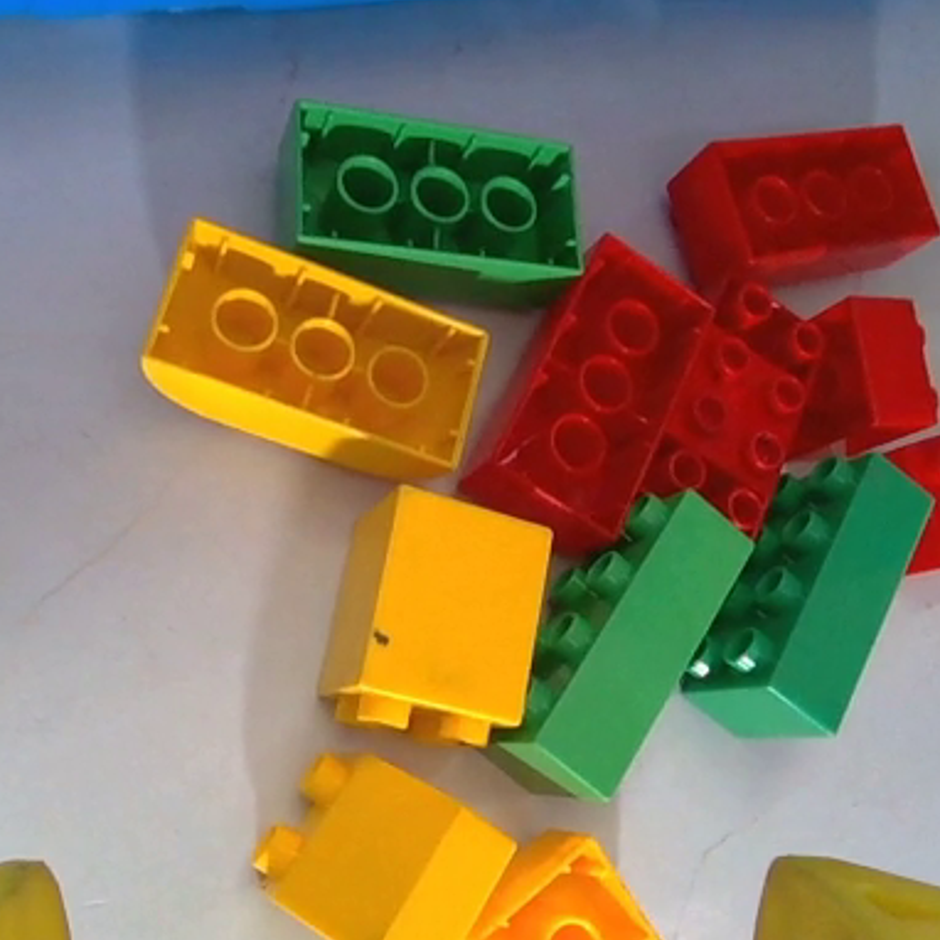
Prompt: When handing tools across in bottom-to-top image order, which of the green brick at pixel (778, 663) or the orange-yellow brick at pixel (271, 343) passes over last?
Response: The orange-yellow brick.

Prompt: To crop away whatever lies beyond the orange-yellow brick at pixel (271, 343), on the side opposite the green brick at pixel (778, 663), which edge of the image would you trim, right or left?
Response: Left.

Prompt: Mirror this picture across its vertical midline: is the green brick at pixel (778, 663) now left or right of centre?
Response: Left.

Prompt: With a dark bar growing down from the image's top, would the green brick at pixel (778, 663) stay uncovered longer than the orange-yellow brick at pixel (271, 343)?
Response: Yes.

